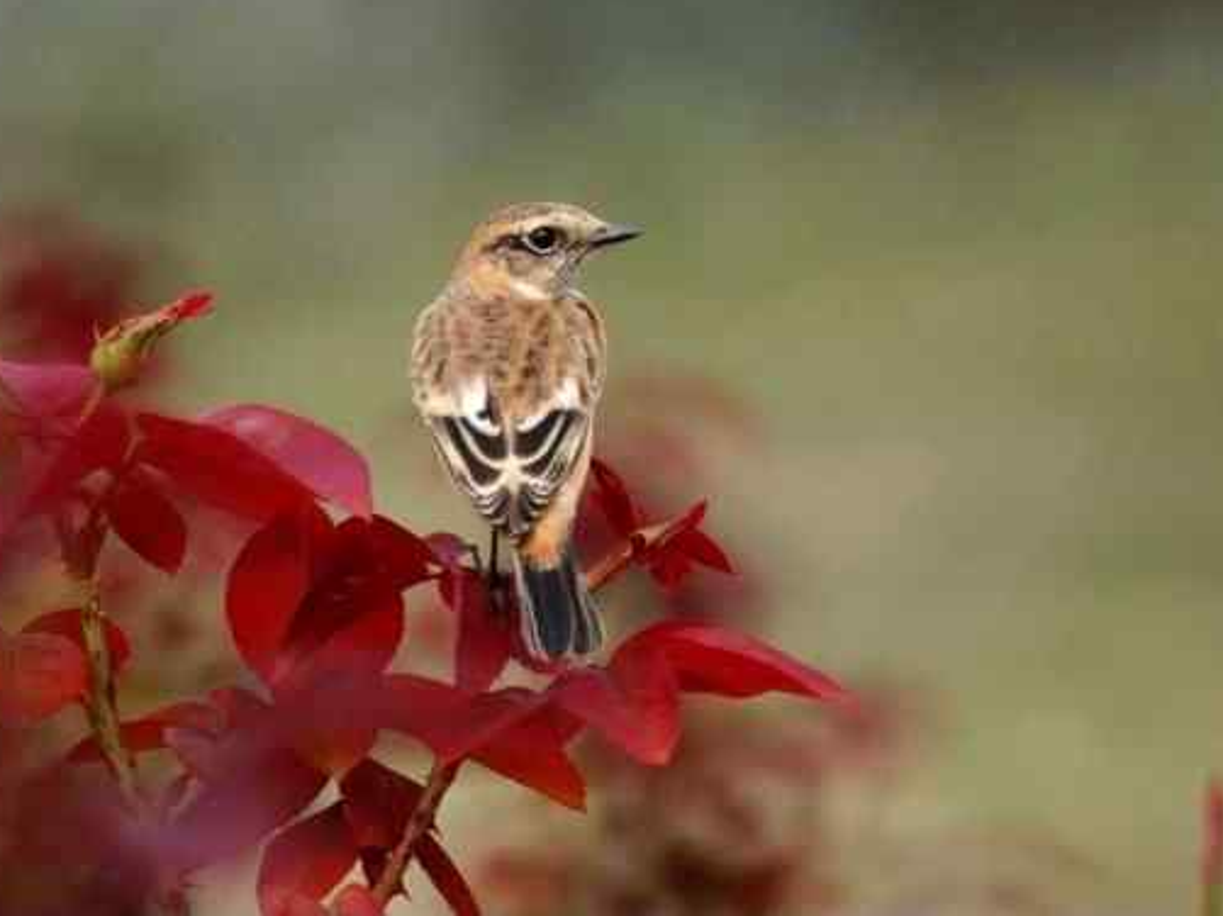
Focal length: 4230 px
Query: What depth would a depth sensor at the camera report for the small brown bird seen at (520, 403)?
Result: Approximately 1170 mm
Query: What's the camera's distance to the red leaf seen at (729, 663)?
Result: Approximately 899 mm
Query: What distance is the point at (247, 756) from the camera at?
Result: Approximately 880 mm
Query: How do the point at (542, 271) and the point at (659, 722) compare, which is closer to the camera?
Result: The point at (659, 722)
